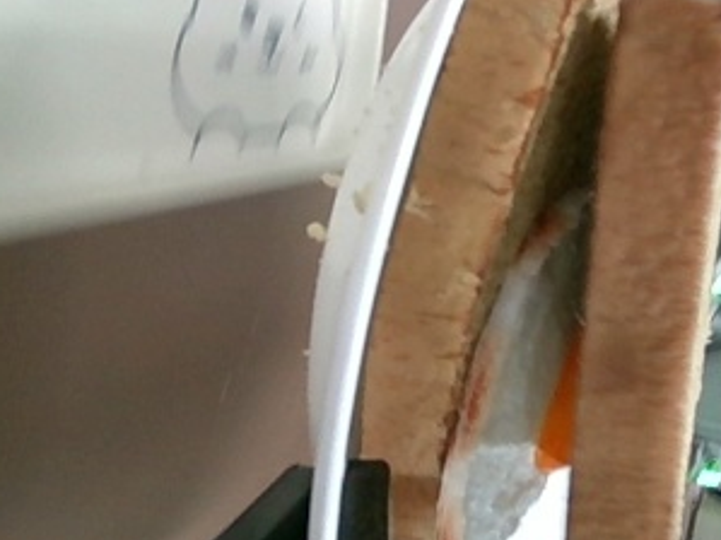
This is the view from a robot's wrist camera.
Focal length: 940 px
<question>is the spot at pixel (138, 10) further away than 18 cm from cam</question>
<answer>Yes.</answer>
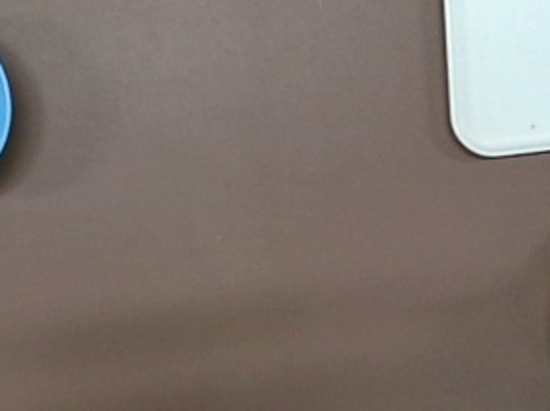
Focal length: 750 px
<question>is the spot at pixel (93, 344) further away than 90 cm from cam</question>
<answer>No.</answer>
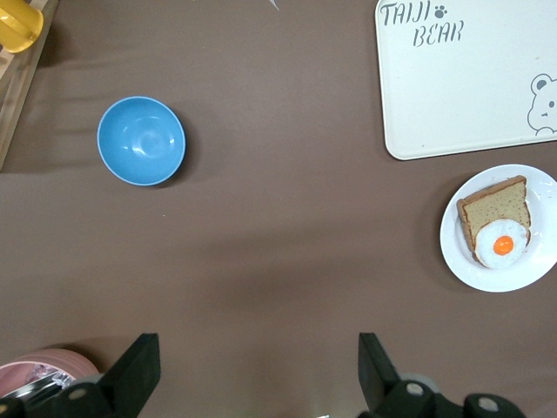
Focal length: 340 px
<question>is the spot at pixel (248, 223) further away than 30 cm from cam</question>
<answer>Yes.</answer>
